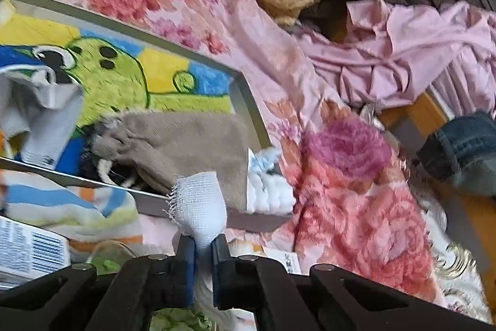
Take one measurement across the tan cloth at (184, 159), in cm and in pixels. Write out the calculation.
Actual size ≈ 13.3 cm
Edge pixels: (94, 154), (247, 163)
Apparent size = √((247 - 94)² + (163 - 154)²) = 153 px
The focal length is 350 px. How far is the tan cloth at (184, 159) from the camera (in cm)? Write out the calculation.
Distance = focal length · actual size / apparent size = 350 · 13.3 / 153 = 30.4 cm
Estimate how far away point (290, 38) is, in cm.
59.5
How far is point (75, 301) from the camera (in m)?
0.08
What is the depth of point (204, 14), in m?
0.59
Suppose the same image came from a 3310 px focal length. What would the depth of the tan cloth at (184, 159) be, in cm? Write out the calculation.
Distance = focal length · actual size / apparent size = 3310 · 13.3 / 153 = 287.7 cm
